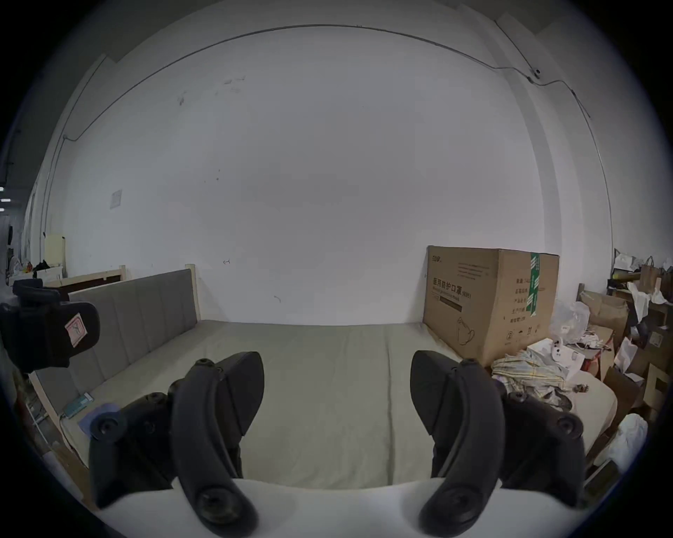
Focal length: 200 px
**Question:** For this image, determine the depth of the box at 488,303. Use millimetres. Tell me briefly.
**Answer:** From the lens, the box at 488,303 is about 615mm away.

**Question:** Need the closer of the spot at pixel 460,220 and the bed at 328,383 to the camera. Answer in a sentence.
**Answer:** Comparing the spot at pixel 460,220 and the bed at 328,383, the smaller distance from the camera belongs to the bed at 328,383.

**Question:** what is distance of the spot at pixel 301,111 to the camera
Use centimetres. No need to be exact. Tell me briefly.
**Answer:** The spot at pixel 301,111 sits 102cm from the camera.

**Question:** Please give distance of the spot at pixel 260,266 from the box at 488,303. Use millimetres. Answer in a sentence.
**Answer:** Between the spot at pixel 260,266 and the box at 488,303, the distance is 1164mm.

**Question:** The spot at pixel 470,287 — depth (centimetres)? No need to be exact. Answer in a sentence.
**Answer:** The range from the camera to the spot at pixel 470,287 is 74cm.

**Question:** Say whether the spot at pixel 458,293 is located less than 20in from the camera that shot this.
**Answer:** no

